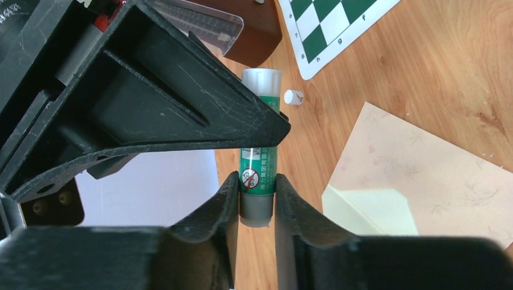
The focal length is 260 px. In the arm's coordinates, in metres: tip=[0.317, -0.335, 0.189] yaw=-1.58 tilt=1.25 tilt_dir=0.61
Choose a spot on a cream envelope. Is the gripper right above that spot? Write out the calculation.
Cream envelope: pixel (442, 191)
Where the gripper would land: (421, 168)
Error right in the image ≈ 0.017 m
Error up in the image ≈ -0.019 m
Image right, in the arm's axes = (cos(yaw), sin(yaw)) = (cos(-1.58), sin(-1.58)) = (-0.009, -1.000)
Image up, in the arm's axes = (-sin(yaw), cos(yaw)) = (1.000, -0.009)
Move = error right × image right + error up × image up = 0.017 × (-0.009, -1.000) + (-0.019) × (1.000, -0.009) = (-0.019, -0.017) m
Goal = tip + move = (0.317, -0.335) + (-0.019, -0.017) = (0.298, -0.352) m
Length of the move = √((-0.019)² + (-0.017)²) = 0.025 m
Lined up (within 0.02 m)? 0.025 ≥ 0.02, so no
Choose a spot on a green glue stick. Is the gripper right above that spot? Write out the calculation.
Green glue stick: pixel (261, 78)
Where the gripper would land: (421, 168)
Error right in the image ≈ 0.027 m (measured parallel to the ground, though from here the point appears left of the landing spot)
Error up in the image ≈ 0.049 m
Image right, in the arm's axes = (cos(yaw), sin(yaw)) = (cos(-1.58), sin(-1.58)) = (-0.009, -1.000)
Image up, in the arm's axes = (-sin(yaw), cos(yaw)) = (1.000, -0.009)
Move = error right × image right + error up × image up = 0.027 × (-0.009, -1.000) + 0.049 × (1.000, -0.009) = (0.049, -0.027) m
Goal = tip + move = (0.317, -0.335) + (0.049, -0.027) = (0.366, -0.362) m
Length of the move = √(0.049² + (-0.027)²) = 0.056 m
Lined up (within 0.02 m)? 0.056 ≥ 0.02, so no
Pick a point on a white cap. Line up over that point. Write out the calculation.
White cap: pixel (294, 96)
Where the gripper would land: (421, 168)
Error right in the image ≈ -0.159 m
Error up in the image ≈ 0.088 m
Image right, in the arm's axes = (cos(yaw), sin(yaw)) = (cos(-1.58), sin(-1.58)) = (-0.009, -1.000)
Image up, in the arm's axes = (-sin(yaw), cos(yaw)) = (1.000, -0.009)
Move = error right × image right + error up × image up = -0.159 × (-0.009, -1.000) + 0.088 × (1.000, -0.009) = (0.089, 0.158) m
Goal = tip + move = (0.317, -0.335) + (0.089, 0.158) = (0.406, -0.177) m
Length of the move = √(0.089² + 0.158²) = 0.181 m
Lined up before the move (within 0.02 m)? 0.181 ≥ 0.02, so no
